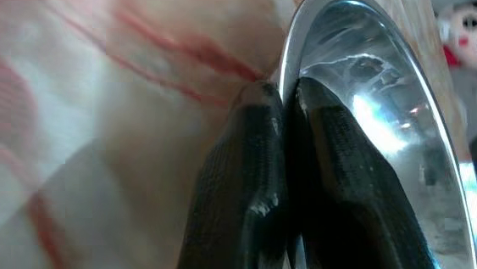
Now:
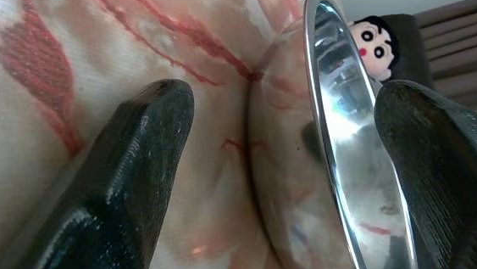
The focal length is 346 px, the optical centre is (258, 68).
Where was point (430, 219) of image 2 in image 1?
on the gripper
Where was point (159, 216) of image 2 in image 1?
on the gripper
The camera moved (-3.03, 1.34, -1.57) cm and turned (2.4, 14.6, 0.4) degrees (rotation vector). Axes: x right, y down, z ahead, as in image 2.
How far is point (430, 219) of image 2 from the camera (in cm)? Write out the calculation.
In image 1: it moves with the camera, so can't triangulate
Estimated depth ≈ 7.5 cm
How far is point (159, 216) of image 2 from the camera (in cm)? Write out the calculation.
In image 1: it moves with the camera, so can't triangulate
Estimated depth ≈ 8.0 cm
